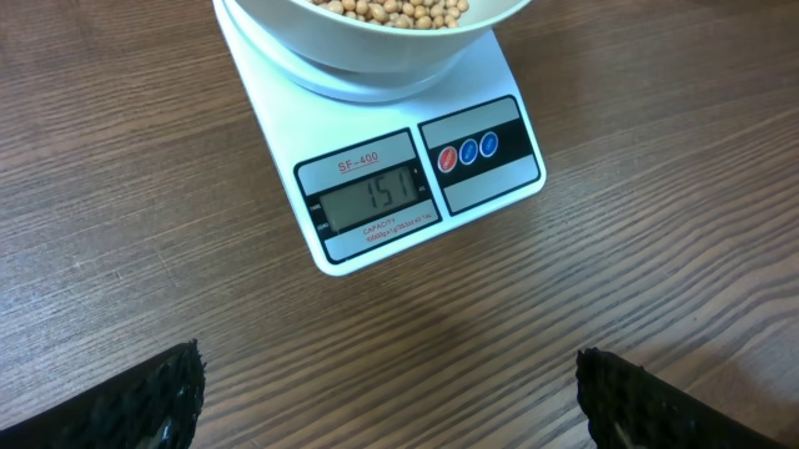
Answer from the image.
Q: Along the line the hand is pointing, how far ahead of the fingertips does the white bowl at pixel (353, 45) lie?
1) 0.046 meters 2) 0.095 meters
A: 2
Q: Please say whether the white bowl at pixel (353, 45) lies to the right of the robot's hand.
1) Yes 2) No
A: 2
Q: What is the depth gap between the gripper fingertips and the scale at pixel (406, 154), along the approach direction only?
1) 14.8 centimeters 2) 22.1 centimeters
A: 1
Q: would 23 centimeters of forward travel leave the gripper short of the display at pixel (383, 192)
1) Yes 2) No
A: 2
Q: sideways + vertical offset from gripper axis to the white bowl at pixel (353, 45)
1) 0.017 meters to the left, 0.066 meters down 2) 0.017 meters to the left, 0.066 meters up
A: 2
